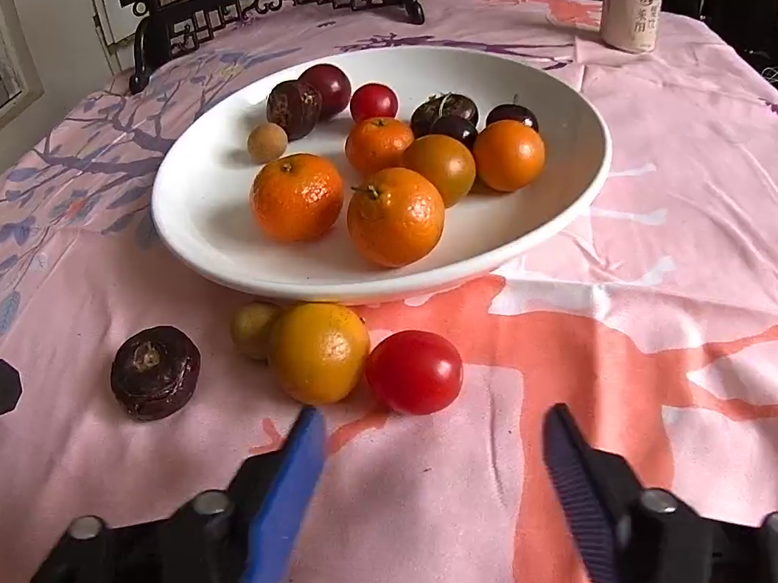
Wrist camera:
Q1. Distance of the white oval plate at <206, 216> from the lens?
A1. Roughly 22.4 centimetres.

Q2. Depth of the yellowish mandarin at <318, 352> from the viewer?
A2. Roughly 14.6 centimetres.

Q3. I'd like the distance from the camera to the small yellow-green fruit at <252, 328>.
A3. Roughly 16.2 centimetres.

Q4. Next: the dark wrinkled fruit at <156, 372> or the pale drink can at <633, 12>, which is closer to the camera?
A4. The dark wrinkled fruit.

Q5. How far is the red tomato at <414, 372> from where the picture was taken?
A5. Roughly 14.6 centimetres.

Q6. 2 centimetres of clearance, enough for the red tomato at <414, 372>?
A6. No.

